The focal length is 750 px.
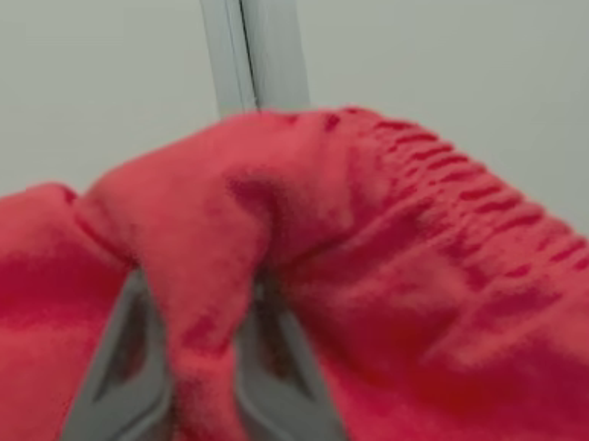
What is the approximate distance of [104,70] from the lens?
499 mm

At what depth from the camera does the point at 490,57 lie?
22.76 inches

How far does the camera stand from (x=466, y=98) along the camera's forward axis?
1.889 ft

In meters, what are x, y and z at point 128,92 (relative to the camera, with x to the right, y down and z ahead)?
(-0.114, -0.088, 0.507)

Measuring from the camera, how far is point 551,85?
602mm

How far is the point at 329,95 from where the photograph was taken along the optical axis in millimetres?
554

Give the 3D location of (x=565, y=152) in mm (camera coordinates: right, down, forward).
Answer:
(212, -53, 613)

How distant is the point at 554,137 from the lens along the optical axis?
607mm

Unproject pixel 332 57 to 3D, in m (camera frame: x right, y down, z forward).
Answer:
(0.027, -0.118, 0.550)

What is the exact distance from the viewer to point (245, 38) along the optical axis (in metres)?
0.542

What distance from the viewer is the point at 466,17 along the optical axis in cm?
57.1

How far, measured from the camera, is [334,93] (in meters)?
0.555
